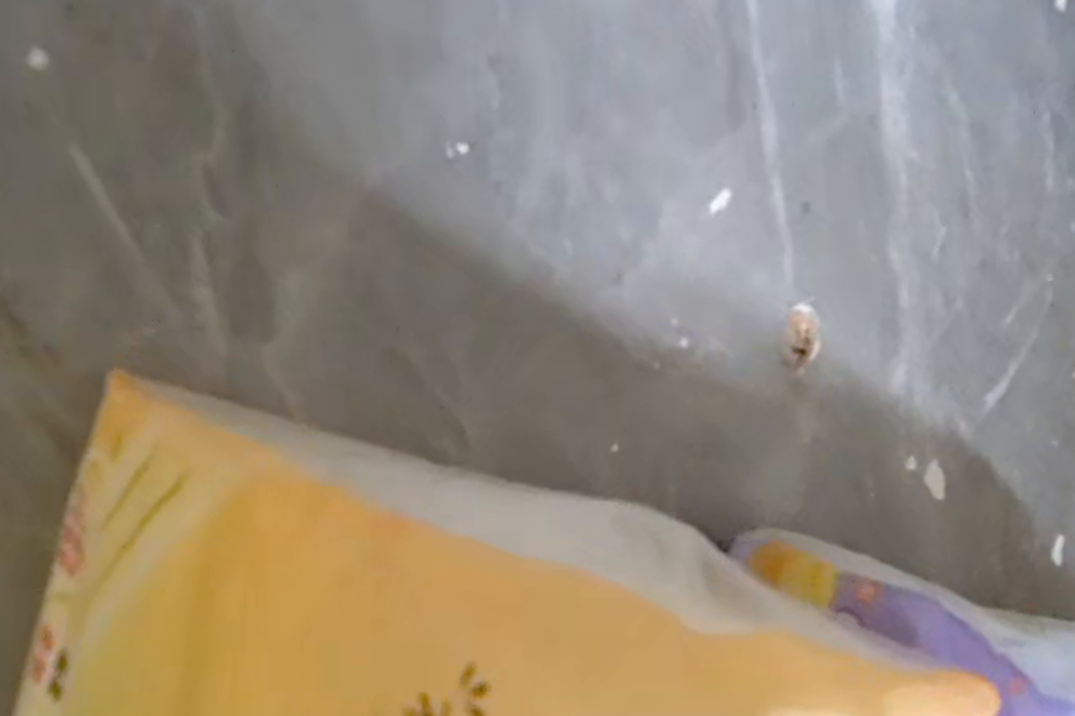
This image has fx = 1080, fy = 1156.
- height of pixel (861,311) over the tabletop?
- Roughly 0.0 cm
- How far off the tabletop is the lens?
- Roughly 10.9 cm
